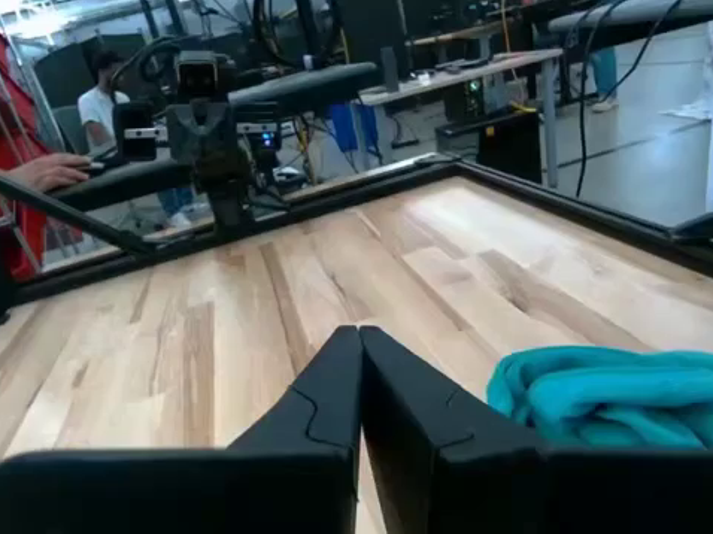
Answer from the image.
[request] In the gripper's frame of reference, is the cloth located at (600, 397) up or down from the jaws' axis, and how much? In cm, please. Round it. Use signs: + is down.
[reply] 9
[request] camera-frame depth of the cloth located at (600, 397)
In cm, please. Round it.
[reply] 24
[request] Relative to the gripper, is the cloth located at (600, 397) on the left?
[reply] no
